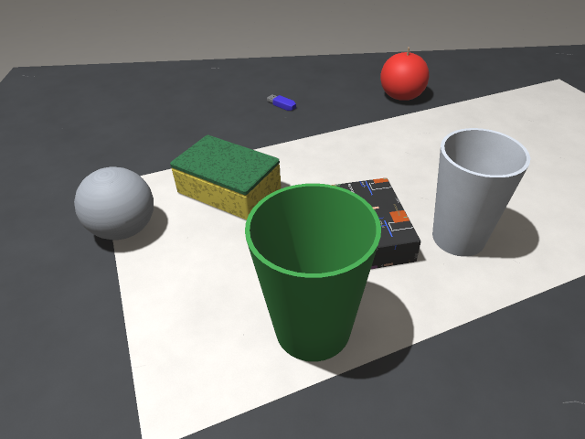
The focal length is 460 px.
Question: Which lies at the greater depth: the sponge at [226, 175] or the plug at [281, 102]?
Answer: plug

Question: What's the camera's distance to the cup at [313, 245] (centimeters)? Leave out the unit.
Answer: 34.7

Question: does the camera sit more than 24 centimetres from the ball at [113, 203]
Reply YES or NO.
Answer: YES

Question: Is the point at [324, 242] located more distant from the camera compared to the point at [255, 139]? Reply YES or NO.
Answer: NO

Question: What's the as-the-crow-flies distance from the point at [386, 167] to the ball at [113, 203] (centimeters)? Leave out the unit.
Answer: 28.6

